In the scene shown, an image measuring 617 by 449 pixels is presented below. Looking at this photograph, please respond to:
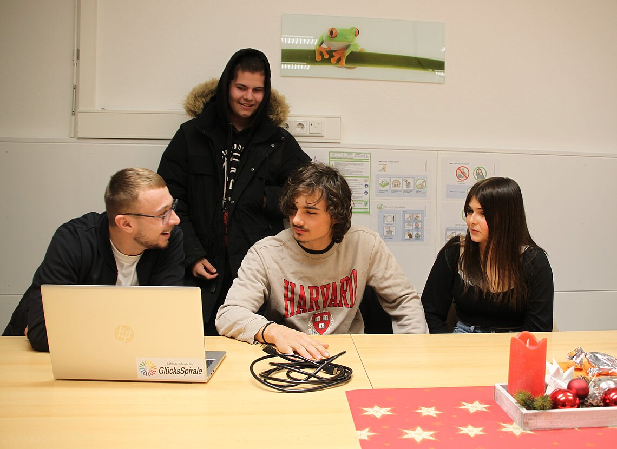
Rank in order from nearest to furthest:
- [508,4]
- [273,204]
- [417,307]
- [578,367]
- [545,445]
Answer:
[545,445]
[578,367]
[417,307]
[273,204]
[508,4]

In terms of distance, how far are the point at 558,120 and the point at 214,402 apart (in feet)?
8.48

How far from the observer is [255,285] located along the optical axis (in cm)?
159

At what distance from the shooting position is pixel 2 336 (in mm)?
1442

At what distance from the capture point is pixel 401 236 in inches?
99.5

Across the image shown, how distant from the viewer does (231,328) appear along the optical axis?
4.58 feet

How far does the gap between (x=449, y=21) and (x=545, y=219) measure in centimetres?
127

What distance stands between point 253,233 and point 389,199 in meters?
0.83

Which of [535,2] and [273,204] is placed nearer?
[273,204]

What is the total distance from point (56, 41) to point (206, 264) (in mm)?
1406

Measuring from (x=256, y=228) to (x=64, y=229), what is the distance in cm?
86

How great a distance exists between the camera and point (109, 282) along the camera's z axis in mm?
1521

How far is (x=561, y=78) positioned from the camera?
2.64m

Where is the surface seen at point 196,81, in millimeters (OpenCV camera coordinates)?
(-595, -759, 2377)

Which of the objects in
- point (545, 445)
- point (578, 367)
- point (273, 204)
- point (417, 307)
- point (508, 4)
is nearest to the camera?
point (545, 445)

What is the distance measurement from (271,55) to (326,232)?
1.20 metres

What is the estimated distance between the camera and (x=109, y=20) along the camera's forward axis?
230 cm

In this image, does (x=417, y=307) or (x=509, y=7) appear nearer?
(x=417, y=307)

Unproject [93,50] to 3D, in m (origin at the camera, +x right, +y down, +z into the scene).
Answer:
(-1.10, -0.89, 2.28)

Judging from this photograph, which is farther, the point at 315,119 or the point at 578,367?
the point at 315,119

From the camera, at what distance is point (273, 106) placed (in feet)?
7.39

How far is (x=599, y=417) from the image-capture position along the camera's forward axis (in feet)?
2.79

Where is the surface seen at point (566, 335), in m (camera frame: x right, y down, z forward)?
(0.85, 0.36, 1.46)
